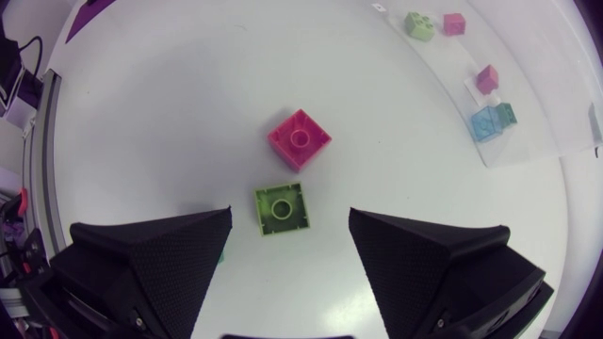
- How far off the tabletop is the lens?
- ~15.9 cm
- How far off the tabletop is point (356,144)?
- ~0.0 cm
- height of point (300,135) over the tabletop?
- ~1.8 cm
